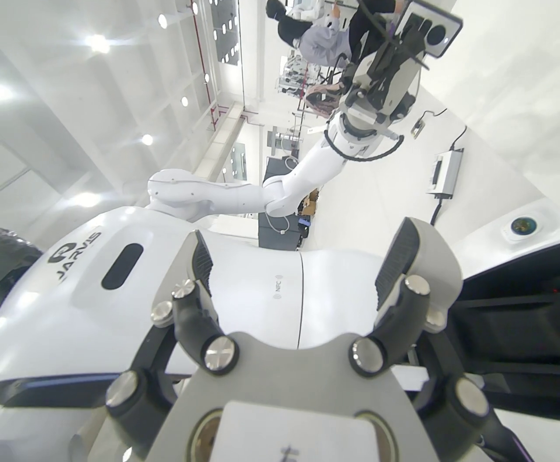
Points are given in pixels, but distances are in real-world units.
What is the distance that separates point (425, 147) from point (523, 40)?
1.32 meters

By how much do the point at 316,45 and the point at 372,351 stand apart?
2.56m

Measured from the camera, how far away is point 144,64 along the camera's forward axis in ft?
14.31

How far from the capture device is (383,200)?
186.6 centimetres

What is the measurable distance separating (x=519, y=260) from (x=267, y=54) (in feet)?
23.48

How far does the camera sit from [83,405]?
24.9 cm

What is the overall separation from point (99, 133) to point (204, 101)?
3.27m

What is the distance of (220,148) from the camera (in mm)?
6427

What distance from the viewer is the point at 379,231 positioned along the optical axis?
1.85 meters

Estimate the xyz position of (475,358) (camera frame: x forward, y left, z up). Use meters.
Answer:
(0.486, -0.445, -0.354)

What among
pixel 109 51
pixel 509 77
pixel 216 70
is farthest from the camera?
pixel 216 70

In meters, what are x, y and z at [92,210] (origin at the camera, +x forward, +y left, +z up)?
(4.118, 4.308, 0.122)

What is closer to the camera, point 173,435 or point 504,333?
point 173,435

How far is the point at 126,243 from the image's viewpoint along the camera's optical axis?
0.960 ft

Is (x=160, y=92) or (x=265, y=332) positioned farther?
(x=160, y=92)

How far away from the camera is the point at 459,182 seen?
1101 mm

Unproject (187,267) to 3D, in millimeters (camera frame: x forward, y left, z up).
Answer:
(92, 52, -24)

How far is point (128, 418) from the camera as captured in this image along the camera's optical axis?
0.05 meters

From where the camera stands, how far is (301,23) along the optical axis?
6.463 ft

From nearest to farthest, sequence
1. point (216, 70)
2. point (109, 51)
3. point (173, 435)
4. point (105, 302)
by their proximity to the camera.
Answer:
point (173, 435), point (105, 302), point (109, 51), point (216, 70)

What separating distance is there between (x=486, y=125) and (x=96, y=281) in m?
0.62

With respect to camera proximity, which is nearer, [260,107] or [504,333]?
[504,333]

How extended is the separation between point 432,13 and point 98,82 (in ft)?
18.90
